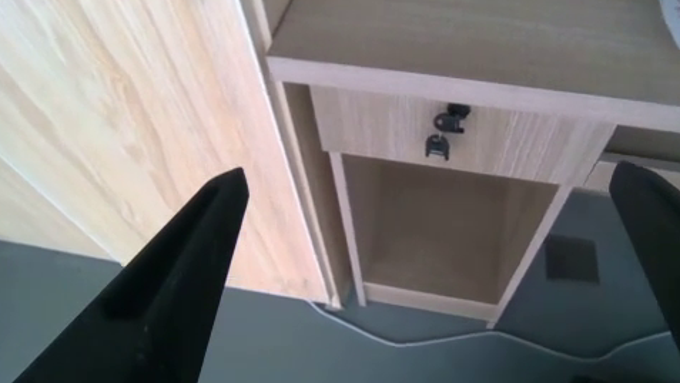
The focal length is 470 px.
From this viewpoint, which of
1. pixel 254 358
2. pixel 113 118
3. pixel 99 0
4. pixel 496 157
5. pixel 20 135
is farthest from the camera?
pixel 254 358

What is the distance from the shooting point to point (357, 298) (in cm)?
105.7

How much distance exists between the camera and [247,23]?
0.417 meters

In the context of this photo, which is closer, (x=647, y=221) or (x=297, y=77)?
(x=647, y=221)

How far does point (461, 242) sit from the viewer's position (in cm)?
95.7

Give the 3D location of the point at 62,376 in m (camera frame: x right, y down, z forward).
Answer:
(-0.043, 0.029, 0.076)

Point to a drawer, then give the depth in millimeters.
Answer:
(456, 141), 485 millimeters

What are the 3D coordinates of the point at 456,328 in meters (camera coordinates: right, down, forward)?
(0.251, 0.296, 0.991)

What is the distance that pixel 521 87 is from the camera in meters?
0.389

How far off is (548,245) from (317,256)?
0.606 metres

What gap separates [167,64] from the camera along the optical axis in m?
0.485

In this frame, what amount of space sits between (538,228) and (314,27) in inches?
15.78

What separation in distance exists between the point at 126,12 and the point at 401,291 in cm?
68.7

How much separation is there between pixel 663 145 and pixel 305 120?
38.6 cm

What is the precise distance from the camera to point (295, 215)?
2.286ft

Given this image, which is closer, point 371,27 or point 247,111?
point 371,27

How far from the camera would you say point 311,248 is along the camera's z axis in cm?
78.3

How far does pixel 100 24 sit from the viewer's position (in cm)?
45.9
